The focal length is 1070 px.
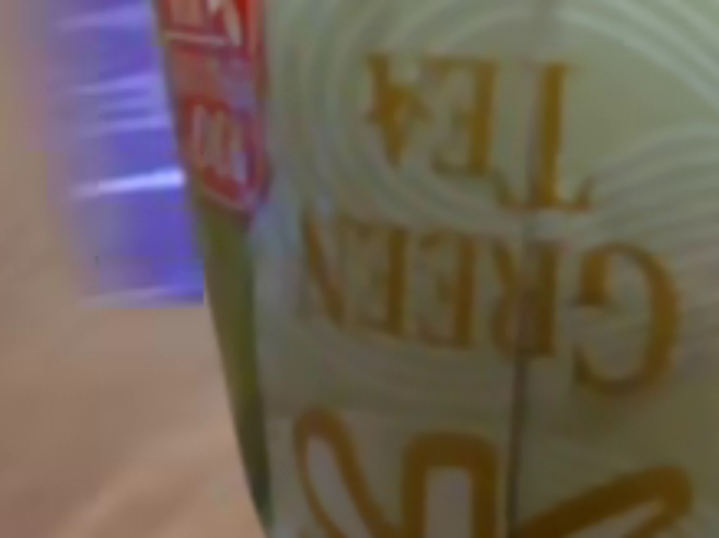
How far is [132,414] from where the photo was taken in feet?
0.915

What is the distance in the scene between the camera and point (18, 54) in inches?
10.28

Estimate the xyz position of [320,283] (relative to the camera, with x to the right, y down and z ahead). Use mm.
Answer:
(-2, 1, 63)

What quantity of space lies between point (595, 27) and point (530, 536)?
0.028 meters

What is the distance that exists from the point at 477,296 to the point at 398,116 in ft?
0.035

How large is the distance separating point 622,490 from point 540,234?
15 mm

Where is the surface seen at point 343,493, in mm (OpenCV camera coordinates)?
(-1, 13, 64)

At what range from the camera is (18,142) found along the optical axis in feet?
0.873

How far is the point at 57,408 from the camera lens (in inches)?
11.04

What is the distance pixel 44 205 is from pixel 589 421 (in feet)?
0.753

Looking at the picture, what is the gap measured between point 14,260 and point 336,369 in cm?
22.5

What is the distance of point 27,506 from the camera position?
0.942 feet

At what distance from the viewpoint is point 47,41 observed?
259mm

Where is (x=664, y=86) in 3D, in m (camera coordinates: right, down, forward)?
(0.016, -0.010, 0.055)

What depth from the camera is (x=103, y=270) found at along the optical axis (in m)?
0.271

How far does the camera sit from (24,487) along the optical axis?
0.286 metres

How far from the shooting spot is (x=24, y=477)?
0.286m
